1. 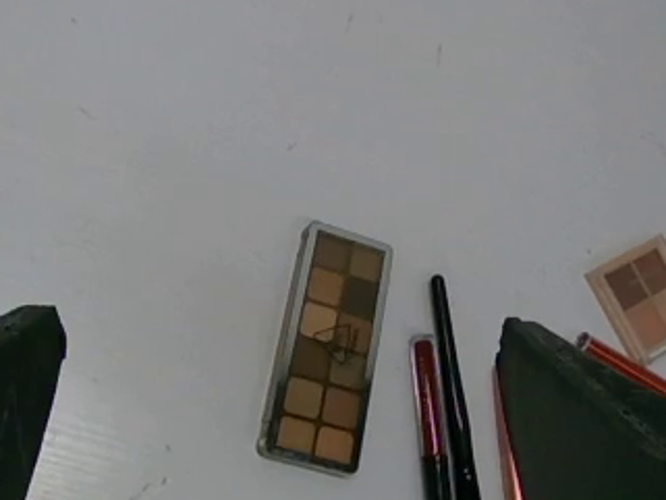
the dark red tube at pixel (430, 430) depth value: 43.5 centimeters
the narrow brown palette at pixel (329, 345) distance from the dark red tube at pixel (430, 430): 7.1 centimeters
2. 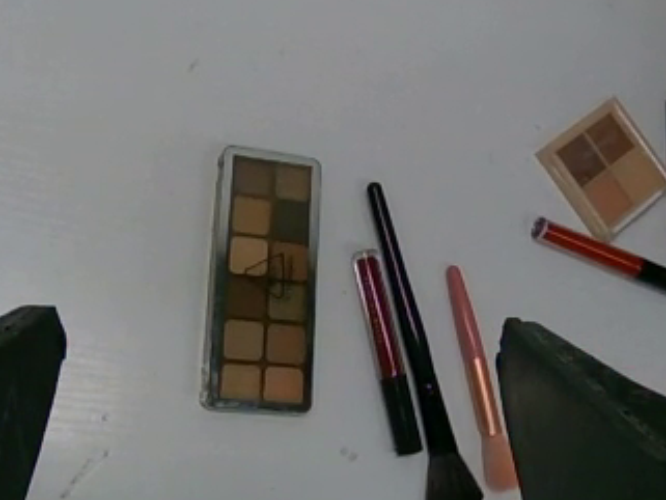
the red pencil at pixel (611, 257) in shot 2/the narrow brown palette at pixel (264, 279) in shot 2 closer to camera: the narrow brown palette
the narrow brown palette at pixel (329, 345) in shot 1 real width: 5.3 centimeters
